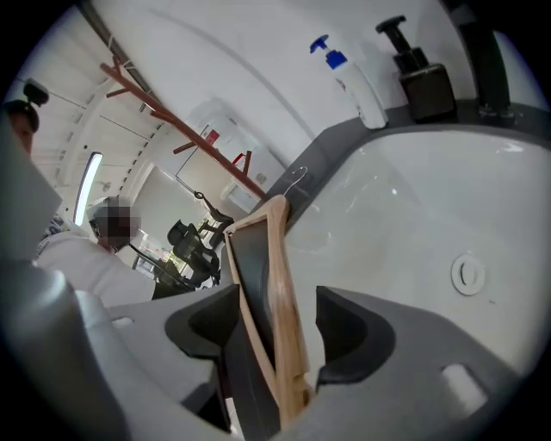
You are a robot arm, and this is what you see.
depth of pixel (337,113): 25.9 cm.
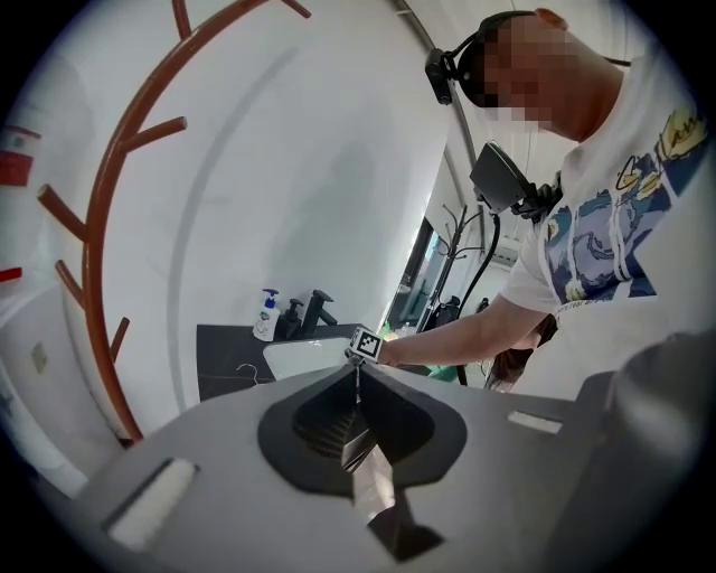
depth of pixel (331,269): 71.1 cm.
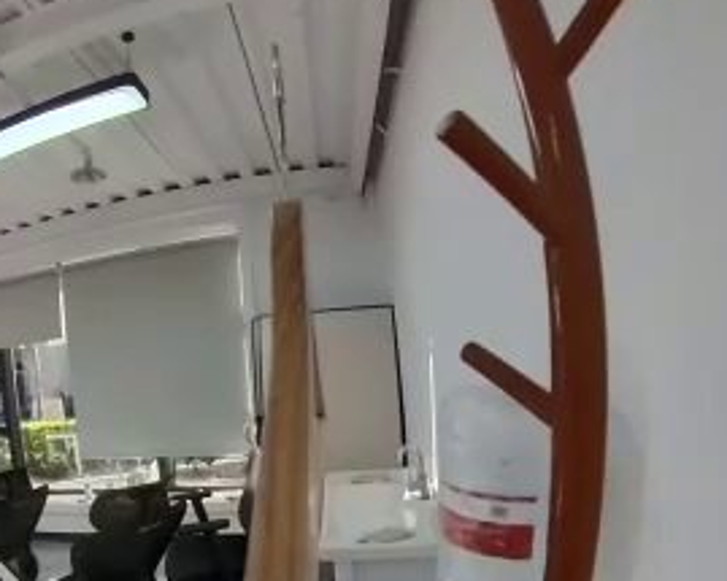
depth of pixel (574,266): 23.0 cm.
